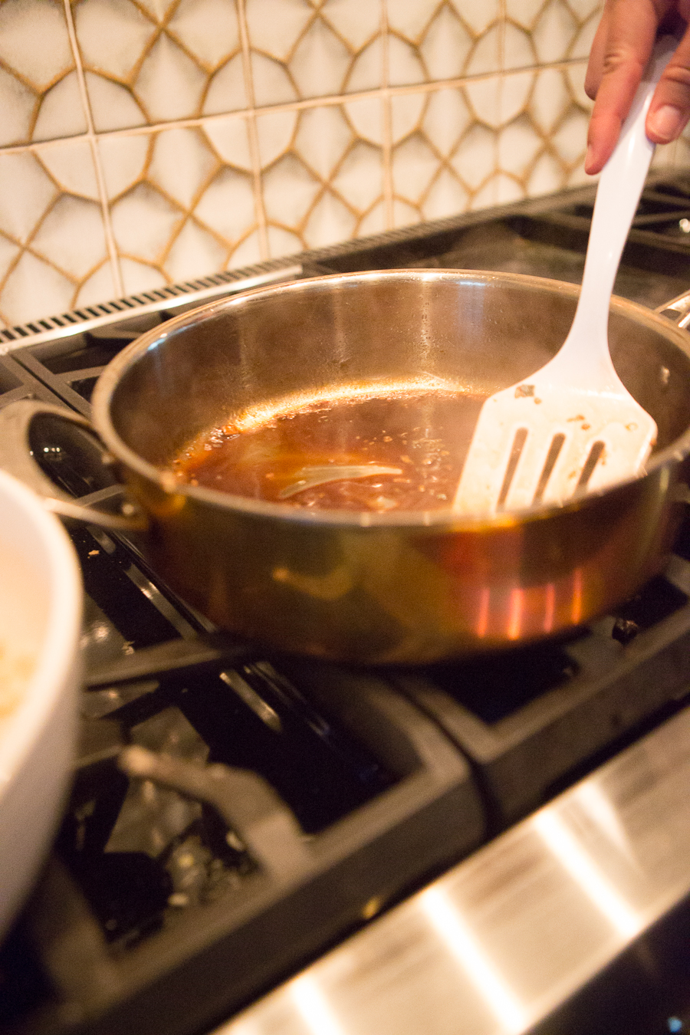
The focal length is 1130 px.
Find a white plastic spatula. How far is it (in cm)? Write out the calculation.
Pixel: (581, 376)
Endpoints: (532, 504), (677, 41)
Size in the image = sqrt((677 - 532)^2 + (504 - 41)^2) = 485 px
Real size ≈ 23.8 cm
Depth = focal length * real size / size in the image = 1130 * 23.8 / 485 = 55.5 cm
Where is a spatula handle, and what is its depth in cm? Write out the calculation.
Pixel: (615, 219)
Endpoints: (577, 378), (658, 39)
Size in the image = sqrt((658 - 577)^2 + (378 - 39)^2) = 349 px
Real size ≈ 17.4 cm
Depth = focal length * real size / size in the image = 1130 * 17.4 / 349 = 56.3 cm
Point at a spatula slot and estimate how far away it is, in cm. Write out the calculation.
Pixel: (512, 464)
Endpoints: (499, 509), (524, 428)
Size in the image = sqrt((524 - 499)^2 + (509 - 428)^2) = 85 px
Real size ≈ 4.1 cm
Depth = focal length * real size / size in the image = 1130 * 4.1 / 85 = 54.5 cm
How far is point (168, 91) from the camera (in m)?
0.77
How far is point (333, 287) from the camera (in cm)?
64.1
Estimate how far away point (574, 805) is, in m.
0.41
